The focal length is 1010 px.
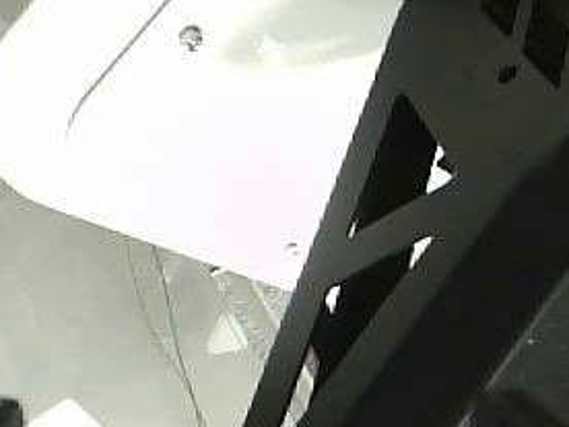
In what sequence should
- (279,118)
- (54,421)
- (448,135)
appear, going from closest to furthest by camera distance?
(448,135), (279,118), (54,421)

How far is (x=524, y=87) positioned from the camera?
0.31 meters

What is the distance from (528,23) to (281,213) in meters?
0.18

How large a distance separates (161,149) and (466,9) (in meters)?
0.13

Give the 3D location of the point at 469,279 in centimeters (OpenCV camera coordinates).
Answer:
(5.1, 1.8, 28.3)

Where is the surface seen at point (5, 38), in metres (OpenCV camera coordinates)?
(-0.095, -0.060, 0.342)

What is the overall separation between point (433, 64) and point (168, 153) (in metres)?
0.11

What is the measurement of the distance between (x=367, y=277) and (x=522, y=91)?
0.242 feet

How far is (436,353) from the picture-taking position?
27.8 cm

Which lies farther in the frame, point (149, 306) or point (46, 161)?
point (149, 306)

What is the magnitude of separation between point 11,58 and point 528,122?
17.3 centimetres

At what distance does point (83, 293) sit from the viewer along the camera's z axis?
799 mm

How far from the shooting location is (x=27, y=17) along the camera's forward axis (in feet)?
1.11

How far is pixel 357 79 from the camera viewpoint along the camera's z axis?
1.382ft

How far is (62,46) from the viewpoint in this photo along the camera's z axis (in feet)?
1.14

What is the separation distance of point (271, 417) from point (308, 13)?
0.16 meters

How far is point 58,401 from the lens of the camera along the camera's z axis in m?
0.71

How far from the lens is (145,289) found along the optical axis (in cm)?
84.9

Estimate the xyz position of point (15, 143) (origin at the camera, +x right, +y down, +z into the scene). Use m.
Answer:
(-0.098, -0.026, 0.369)

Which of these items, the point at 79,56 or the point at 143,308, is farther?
the point at 143,308

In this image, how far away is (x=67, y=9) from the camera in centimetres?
33.9

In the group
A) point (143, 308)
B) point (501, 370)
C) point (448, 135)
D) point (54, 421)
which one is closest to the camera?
point (501, 370)

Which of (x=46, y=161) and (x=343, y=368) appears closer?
(x=343, y=368)
